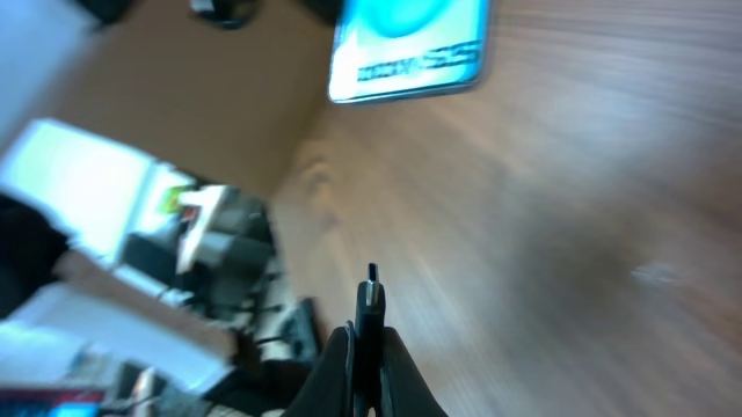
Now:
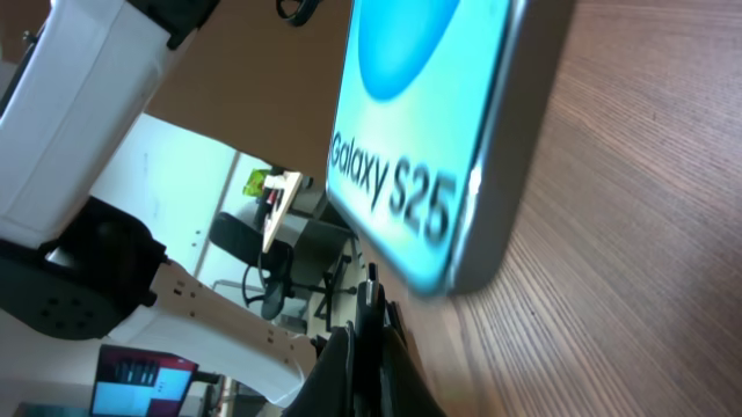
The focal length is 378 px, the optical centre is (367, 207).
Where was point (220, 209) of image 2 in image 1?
[129, 229]
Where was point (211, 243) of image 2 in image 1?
[118, 267]
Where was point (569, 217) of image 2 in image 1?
[448, 203]
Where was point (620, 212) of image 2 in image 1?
[483, 195]
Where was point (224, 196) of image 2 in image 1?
[134, 215]
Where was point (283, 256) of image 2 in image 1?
[202, 278]
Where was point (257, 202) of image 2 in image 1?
[171, 221]
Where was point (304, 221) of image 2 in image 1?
[226, 239]
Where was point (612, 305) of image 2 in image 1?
[478, 269]
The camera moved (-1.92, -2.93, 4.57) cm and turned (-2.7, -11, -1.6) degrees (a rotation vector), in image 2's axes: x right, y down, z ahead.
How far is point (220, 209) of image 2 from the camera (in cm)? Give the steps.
Same point in image 1: (129, 229)
Lens distortion: small
Corrected for the turn = (129, 229) rotated by (2.7, 11, 1.6) degrees = (220, 205)
Parallax in y = 205 − 209 = -4 px, too small to triangulate
Estimated depth ≈ 296.2 cm
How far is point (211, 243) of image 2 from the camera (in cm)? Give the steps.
Same point in image 1: (118, 267)
Lens distortion: small
Corrected for the turn = (118, 267) rotated by (2.7, 11, 1.6) degrees = (211, 239)
Parallax in y = 239 − 243 = -4 px, too small to triangulate
Estimated depth ≈ 304.0 cm
